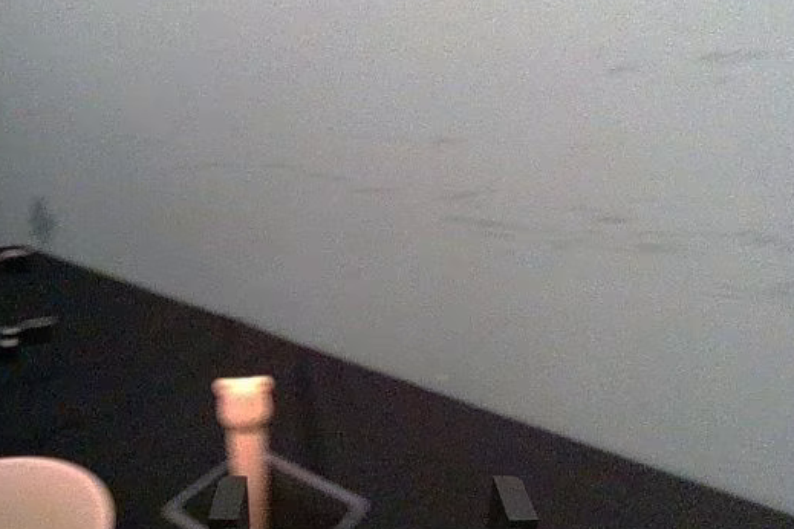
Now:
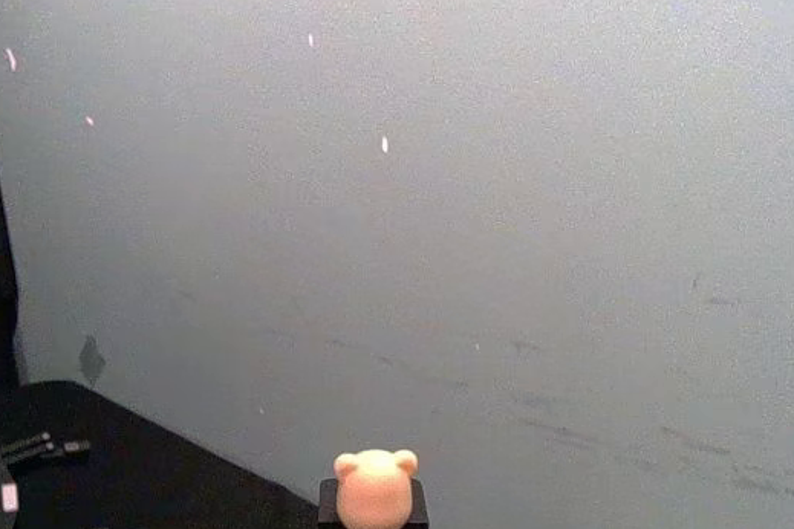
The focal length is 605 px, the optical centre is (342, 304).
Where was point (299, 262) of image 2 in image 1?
[233, 86]
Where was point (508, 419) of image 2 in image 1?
[436, 217]
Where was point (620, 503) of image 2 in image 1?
[537, 283]
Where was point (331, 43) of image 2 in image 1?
out of view
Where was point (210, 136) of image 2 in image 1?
out of view
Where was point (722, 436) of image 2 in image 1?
[625, 203]
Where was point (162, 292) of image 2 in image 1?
[103, 139]
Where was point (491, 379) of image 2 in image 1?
[420, 180]
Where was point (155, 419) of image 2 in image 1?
[109, 273]
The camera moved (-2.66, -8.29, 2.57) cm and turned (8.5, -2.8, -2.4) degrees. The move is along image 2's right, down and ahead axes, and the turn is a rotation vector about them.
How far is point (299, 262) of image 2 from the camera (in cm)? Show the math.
In image 1: (233, 86)
Lens distortion: small
Corrected for the turn = (233, 86) rotated by (-8.5, 2.8, 2.4) degrees = (274, 181)
Disparity in y = 181 − 262 = -81 px
Pixels from centre = 181 − 304 = -123 px
Depth = (focal length × move down − pixels from centre × move ahead) ÷ disparity = (605 × (-8.29) − (-123) × 2.57) ÷ (-81) = (-5015.45 − (-316.11)) ÷ (-81) = -4699.34 ÷ (-81) = 58.0 cm
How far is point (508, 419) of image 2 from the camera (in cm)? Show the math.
In image 1: (436, 217)
Lens distortion: small
Corrected for the turn = (436, 217) rotated by (-8.5, 2.8, 2.4) degrees = (467, 312)
Disparity in y = 312 − 419 = -107 px
Pixels from centre = 312 − 304 = 8 px
Depth = (focal length × move down − pixels from centre × move ahead) ÷ disparity = (605 × (-8.29) − 8 × 2.57) ÷ (-107) = (-5015.45 − 20.56) ÷ (-107) = -5036.01 ÷ (-107) = 47.1 cm
